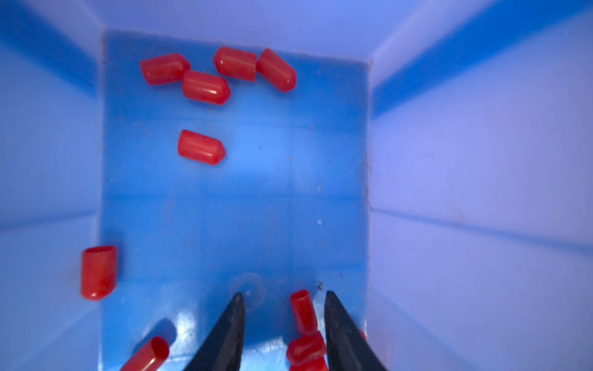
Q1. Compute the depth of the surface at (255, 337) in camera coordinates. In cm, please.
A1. The depth of the surface at (255, 337) is 10.0 cm.

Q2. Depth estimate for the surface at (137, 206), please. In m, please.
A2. The distance from the camera to the surface at (137, 206) is 0.092 m.

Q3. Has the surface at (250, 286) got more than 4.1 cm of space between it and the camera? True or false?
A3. True

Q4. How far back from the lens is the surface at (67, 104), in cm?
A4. Seen from the camera, the surface at (67, 104) lies at a depth of 7.6 cm.

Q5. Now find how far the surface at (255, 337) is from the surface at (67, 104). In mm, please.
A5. The direct distance between the surface at (67, 104) and the surface at (255, 337) works out to 119 mm.

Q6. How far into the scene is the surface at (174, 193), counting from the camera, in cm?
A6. Looking through the camera, the surface at (174, 193) is about 9.5 cm away.

